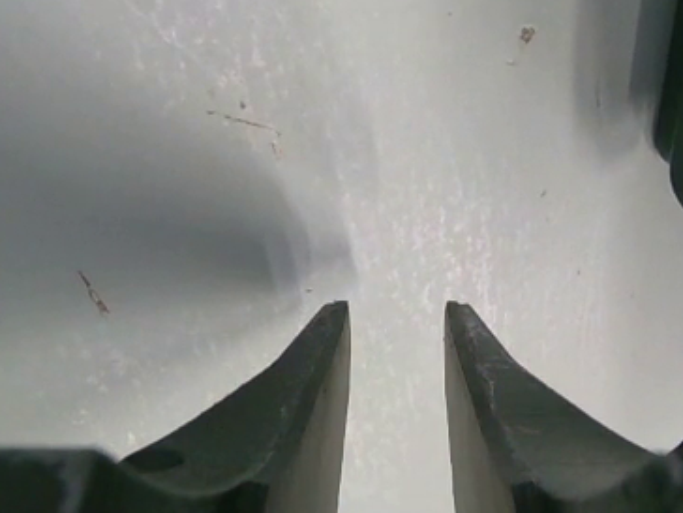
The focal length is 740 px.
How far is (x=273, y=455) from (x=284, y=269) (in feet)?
0.251

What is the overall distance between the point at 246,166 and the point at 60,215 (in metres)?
0.032

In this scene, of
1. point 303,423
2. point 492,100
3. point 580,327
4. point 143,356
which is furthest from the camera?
point 580,327

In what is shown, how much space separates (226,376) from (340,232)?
0.124 ft

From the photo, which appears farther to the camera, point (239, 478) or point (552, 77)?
point (552, 77)

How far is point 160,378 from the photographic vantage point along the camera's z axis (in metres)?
0.145

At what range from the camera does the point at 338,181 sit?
147 millimetres

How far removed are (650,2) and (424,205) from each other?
0.081m

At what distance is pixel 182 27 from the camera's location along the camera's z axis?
0.114 m

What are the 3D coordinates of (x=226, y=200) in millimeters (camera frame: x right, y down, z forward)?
(-21, -10, 134)

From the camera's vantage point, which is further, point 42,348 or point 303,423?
point 42,348

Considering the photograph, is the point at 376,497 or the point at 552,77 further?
the point at 376,497

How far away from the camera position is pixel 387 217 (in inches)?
6.31

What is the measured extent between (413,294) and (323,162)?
49 millimetres

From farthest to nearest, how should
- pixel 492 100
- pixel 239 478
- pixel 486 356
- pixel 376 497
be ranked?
pixel 376 497 > pixel 492 100 > pixel 486 356 > pixel 239 478

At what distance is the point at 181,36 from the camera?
4.52 inches

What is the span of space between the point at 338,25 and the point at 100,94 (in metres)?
0.043

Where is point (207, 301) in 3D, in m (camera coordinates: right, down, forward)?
(-0.025, 0.008, 0.142)

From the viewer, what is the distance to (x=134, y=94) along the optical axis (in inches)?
4.53

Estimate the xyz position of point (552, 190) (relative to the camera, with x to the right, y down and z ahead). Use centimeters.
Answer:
(5.6, -1.8, 19.1)

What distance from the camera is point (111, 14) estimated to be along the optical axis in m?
0.107

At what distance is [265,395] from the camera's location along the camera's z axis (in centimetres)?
9.7

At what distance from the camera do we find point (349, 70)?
13.6 cm
